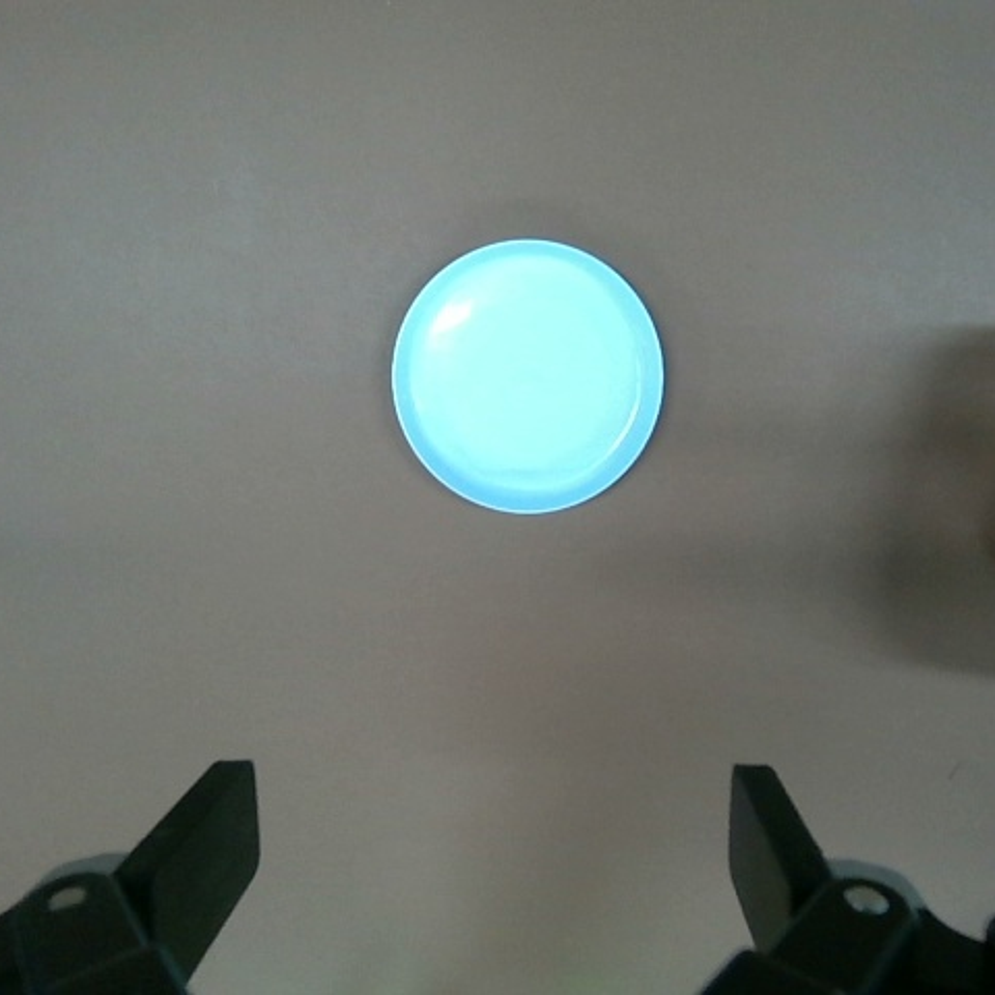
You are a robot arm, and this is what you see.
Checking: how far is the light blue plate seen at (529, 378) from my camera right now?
That's 56.4 centimetres.
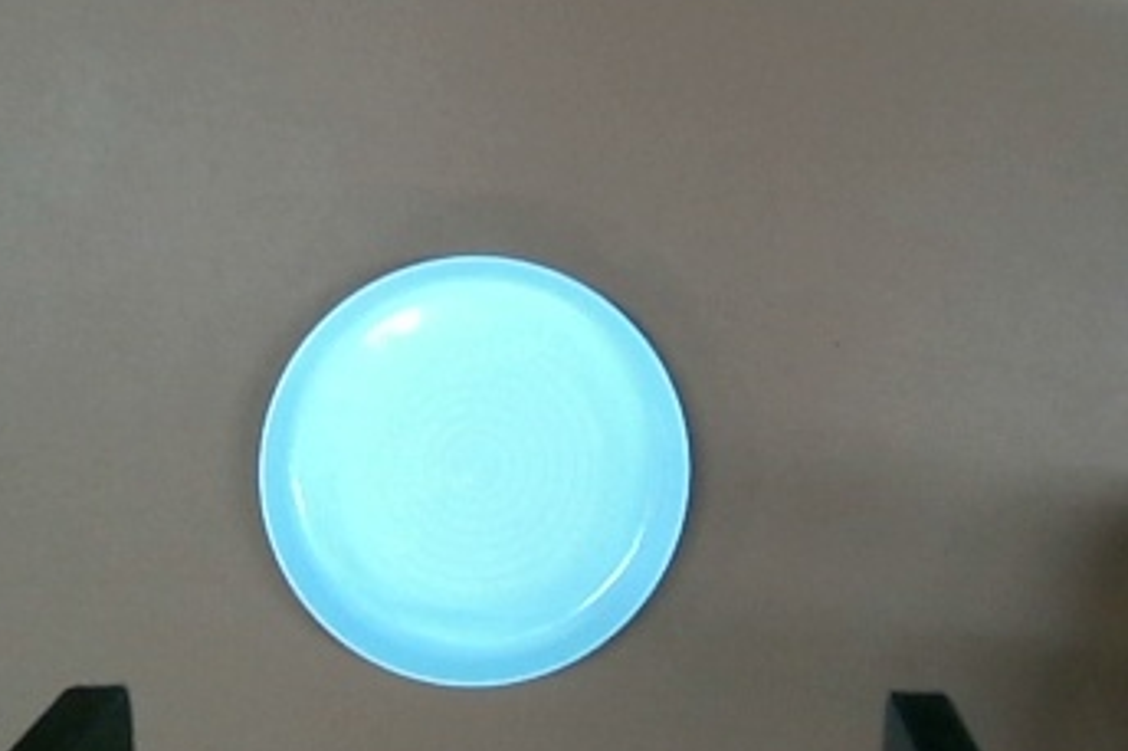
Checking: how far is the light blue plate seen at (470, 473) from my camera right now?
That's 56.4 centimetres.
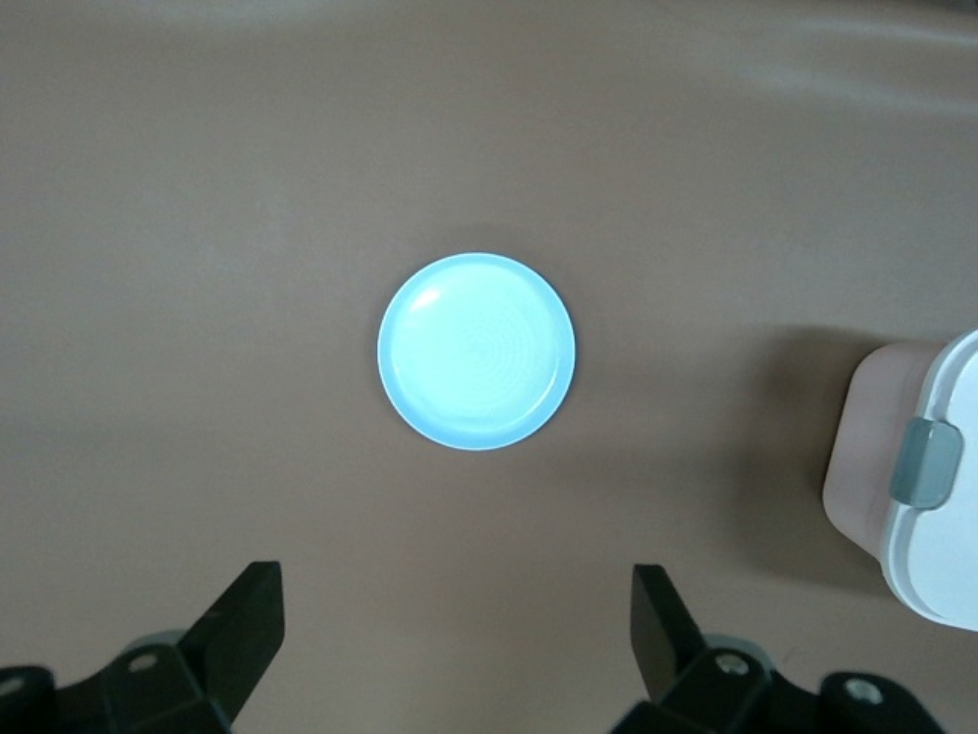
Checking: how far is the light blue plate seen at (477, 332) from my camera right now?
That's 57.0 centimetres.
